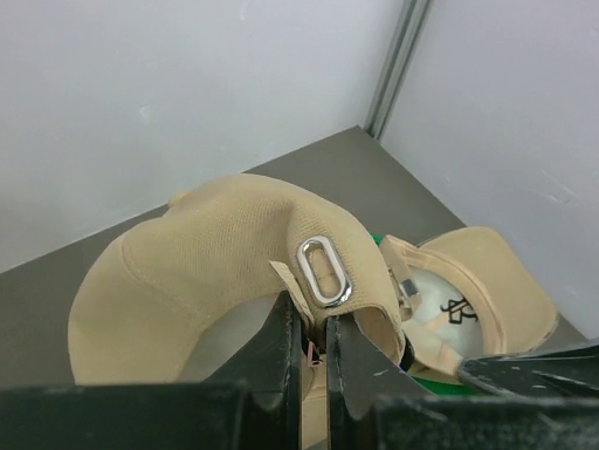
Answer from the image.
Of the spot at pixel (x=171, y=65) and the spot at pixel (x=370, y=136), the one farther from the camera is the spot at pixel (x=370, y=136).
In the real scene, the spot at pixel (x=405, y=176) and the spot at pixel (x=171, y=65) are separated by 43 cm, point to point.
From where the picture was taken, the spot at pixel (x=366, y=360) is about 9 cm away.
